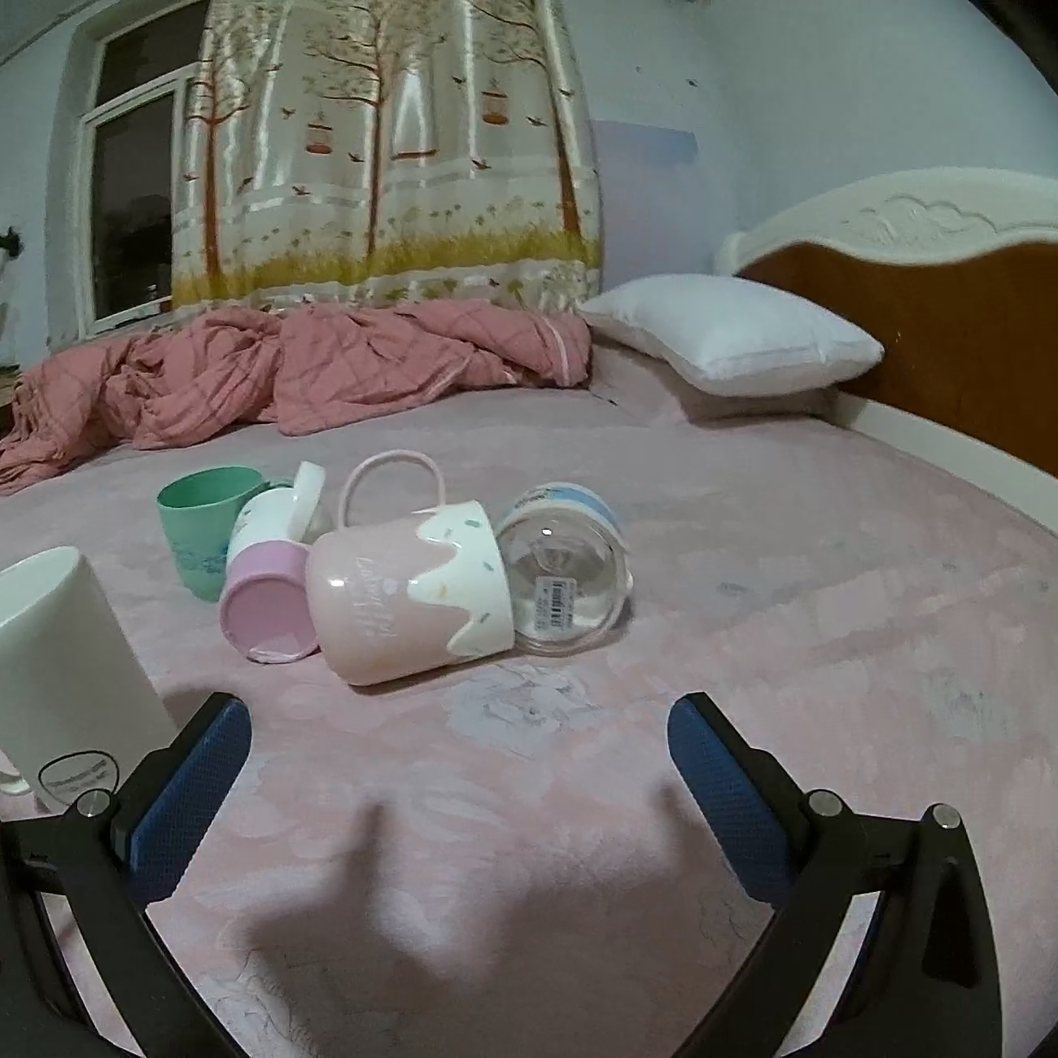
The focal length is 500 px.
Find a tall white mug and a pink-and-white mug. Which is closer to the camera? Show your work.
Tall white mug: at (43, 662), depth ≈ 11.7 cm
Pink-and-white mug: at (413, 592), depth ≈ 22.6 cm
Depths: 11.7 < 22.6
Closer: tall white mug
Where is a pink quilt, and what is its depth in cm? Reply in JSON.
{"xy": [309, 369], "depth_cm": 100.7}
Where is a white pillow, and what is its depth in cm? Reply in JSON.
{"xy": [735, 336], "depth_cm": 63.0}
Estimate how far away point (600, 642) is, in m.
0.26
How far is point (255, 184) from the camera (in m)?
1.01
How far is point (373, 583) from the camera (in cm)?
22.7
